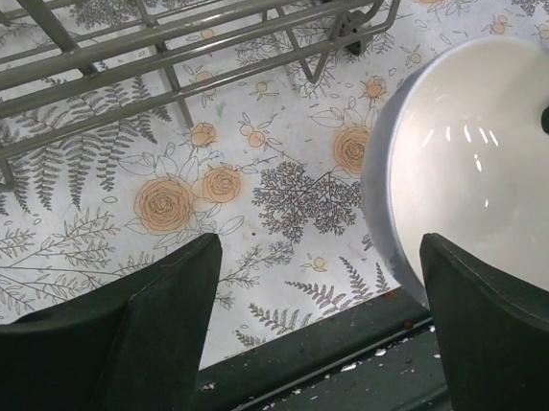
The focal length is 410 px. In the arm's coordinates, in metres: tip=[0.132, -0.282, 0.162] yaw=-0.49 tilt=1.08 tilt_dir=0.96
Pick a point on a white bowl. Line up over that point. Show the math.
White bowl: pixel (472, 178)
Going straight down, the gripper lands at: (281, 252)
Gap right in the image ≈ 0.081 m
Gap up in the image ≈ 0.032 m
Image right, in the arm's axes = (cos(yaw), sin(yaw)) = (cos(-0.49), sin(-0.49)) = (0.882, -0.471)
Image up, in the arm's axes = (-sin(yaw), cos(yaw)) = (0.471, 0.882)
Move = gap right × image right + gap up × image up = 0.081 × (0.882, -0.471) + 0.032 × (0.471, 0.882) = (0.087, -0.010) m
New position = tip + move = (0.132, -0.282) + (0.087, -0.010) = (0.219, -0.292) m
Length of the move = √(0.087² + (-0.010)²) = 0.088 m
Lined up before the move (within 0.02 m)? 0.088 ≥ 0.02, so no
